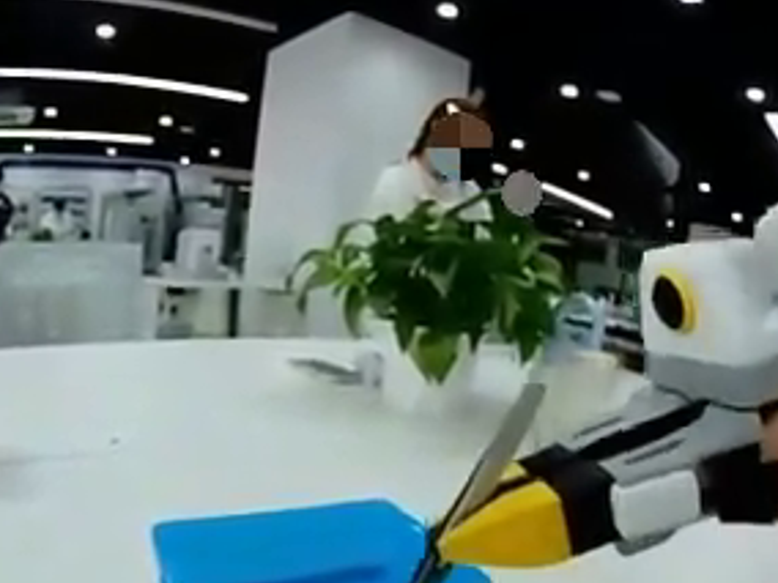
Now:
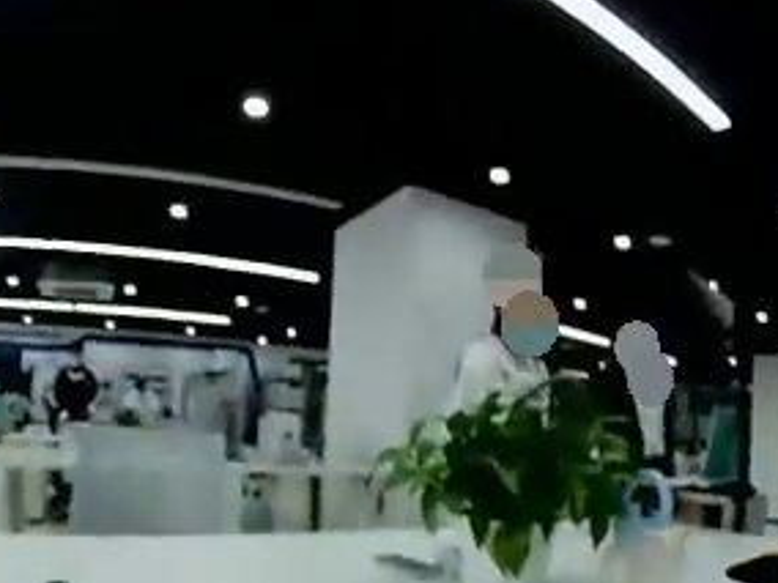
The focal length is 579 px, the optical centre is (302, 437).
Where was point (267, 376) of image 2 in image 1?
[188, 195]
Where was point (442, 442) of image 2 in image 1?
[369, 244]
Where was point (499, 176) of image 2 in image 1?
[447, 11]
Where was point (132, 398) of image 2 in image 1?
[49, 219]
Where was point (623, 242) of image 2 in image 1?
[570, 91]
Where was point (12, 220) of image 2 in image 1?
out of view
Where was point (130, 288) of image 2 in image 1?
[51, 111]
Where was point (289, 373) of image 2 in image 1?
[210, 192]
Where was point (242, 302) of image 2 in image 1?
[166, 122]
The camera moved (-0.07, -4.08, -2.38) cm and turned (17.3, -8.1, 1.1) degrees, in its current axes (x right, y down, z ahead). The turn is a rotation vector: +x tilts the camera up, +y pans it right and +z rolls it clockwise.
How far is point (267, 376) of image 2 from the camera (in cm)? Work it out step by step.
Same point in image 1: (188, 195)
Lens distortion: too large to triangulate
Estimated depth: about 519.2 cm
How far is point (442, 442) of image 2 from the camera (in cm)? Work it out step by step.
Same point in image 1: (369, 244)
Lens distortion: too large to triangulate
Estimated depth: about 82.1 cm
